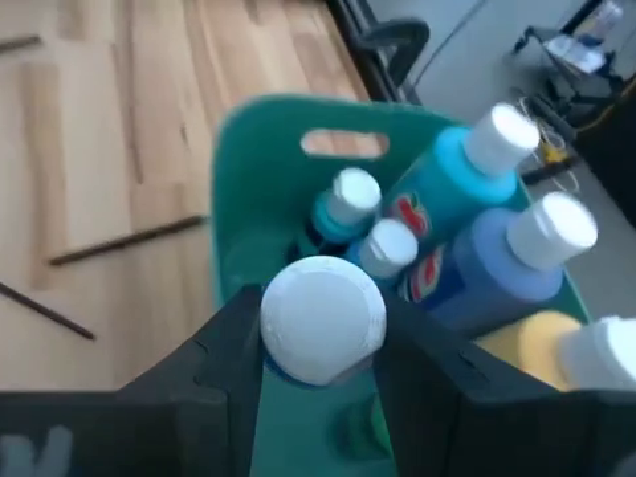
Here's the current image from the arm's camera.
Give me the depth of the white cap at pixel (x=323, y=318). Answer: 9.0 centimetres
Give me the depth of the point at (x=263, y=310). Answer: 9.0 centimetres
Give me the depth of the point at (x=435, y=94). Answer: 206.1 centimetres
Give me the depth of the point at (x=543, y=243). Answer: 18.9 centimetres
Give me the depth of the point at (x=12, y=292). Answer: 23.8 centimetres
Give me the depth of the point at (x=313, y=367). Answer: 8.9 centimetres
